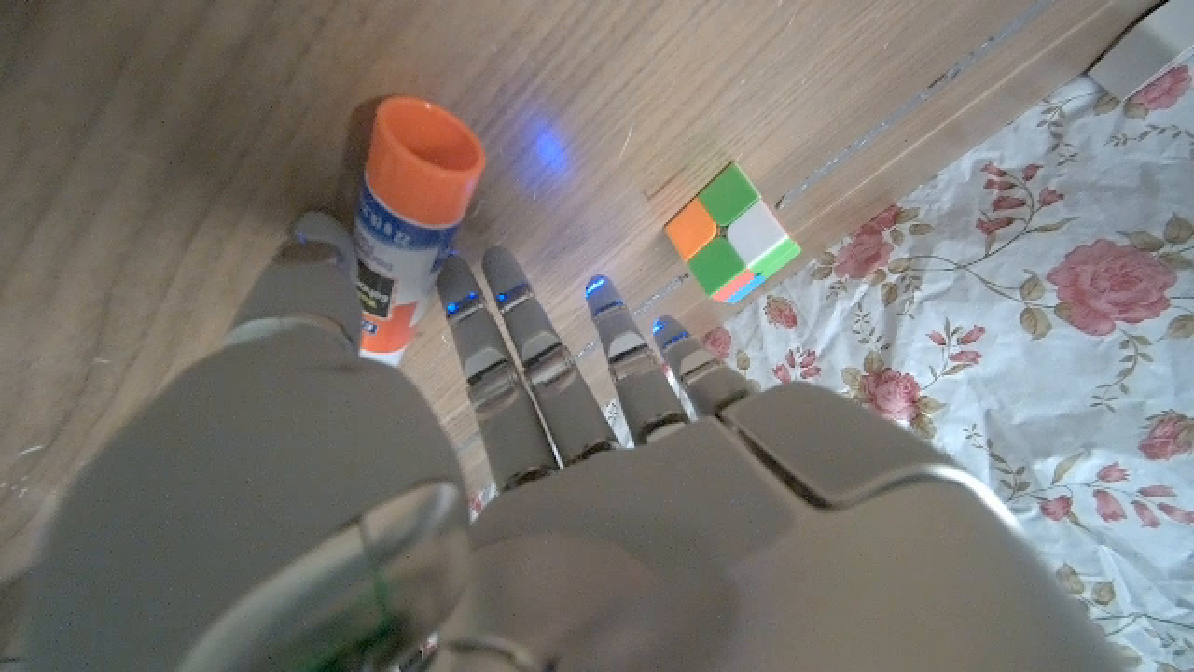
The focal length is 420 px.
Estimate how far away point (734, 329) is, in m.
0.569
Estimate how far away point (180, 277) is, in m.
0.119
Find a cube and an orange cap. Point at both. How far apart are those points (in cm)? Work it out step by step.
Cube: at (732, 241), depth ≈ 22.3 cm
Orange cap: at (424, 165), depth ≈ 9.9 cm
Offset across the image ≈ 11.7 cm
Depth offset = 22.3 − 9.9 = 12.4 cm
Distance = √(offset across the image² + depth offset²) = √(11.7² + 12.4²) = 17.0 cm
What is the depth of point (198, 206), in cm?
10.7
